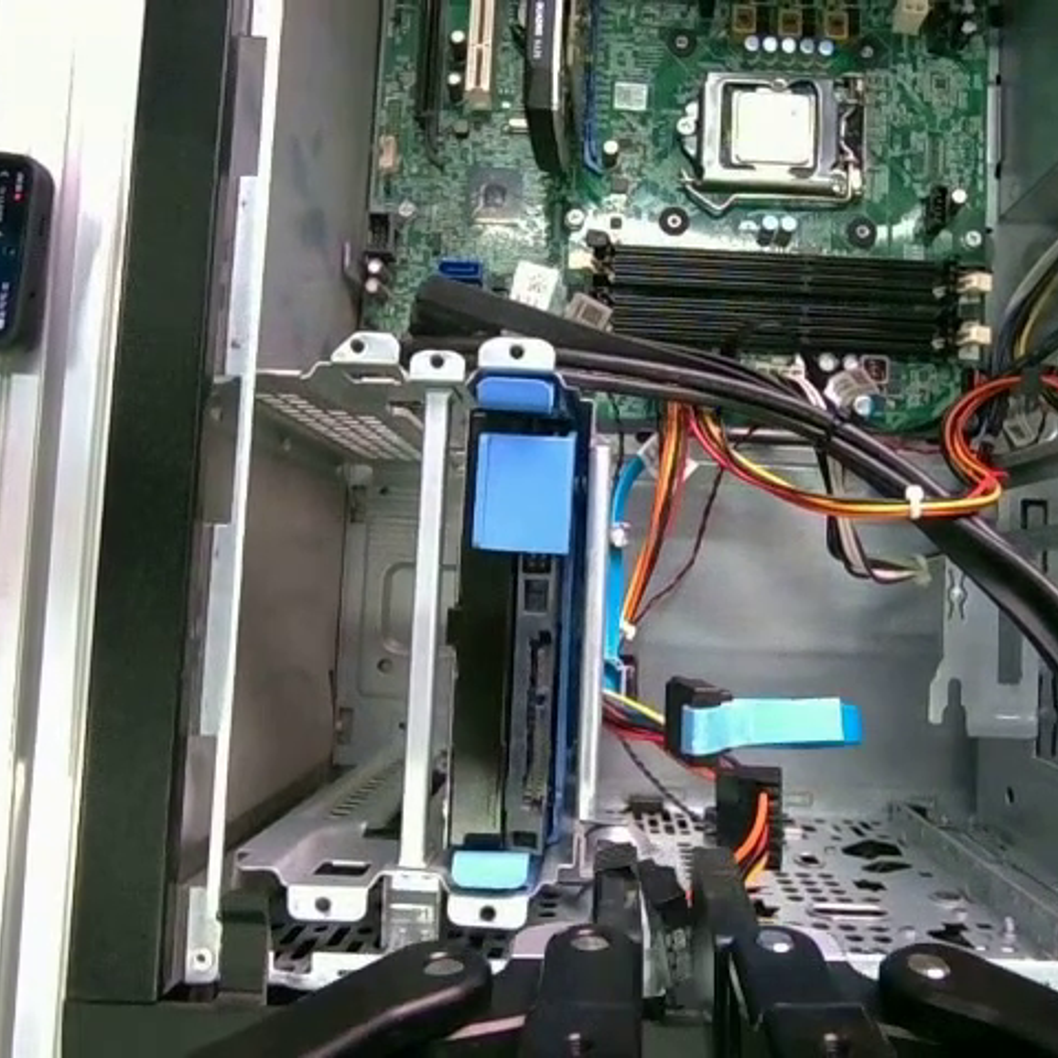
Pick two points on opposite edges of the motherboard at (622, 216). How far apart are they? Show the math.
Actual span ≈ 24.3 cm
Endpoints: (371, 216), (988, 216)
Span in the image = 988 - 371 = 617 px
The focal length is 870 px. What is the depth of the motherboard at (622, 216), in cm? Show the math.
Distance = focal length * actual span / span in the image = 870 * 24.3 / 617 = 34.3 cm
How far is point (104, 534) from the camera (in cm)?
17.6
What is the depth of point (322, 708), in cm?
31.4
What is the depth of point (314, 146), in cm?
28.2
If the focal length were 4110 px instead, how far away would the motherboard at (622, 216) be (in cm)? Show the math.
Distance = focal length * actual span / span in the image = 4110 * 24.3 / 617 = 161.9 cm
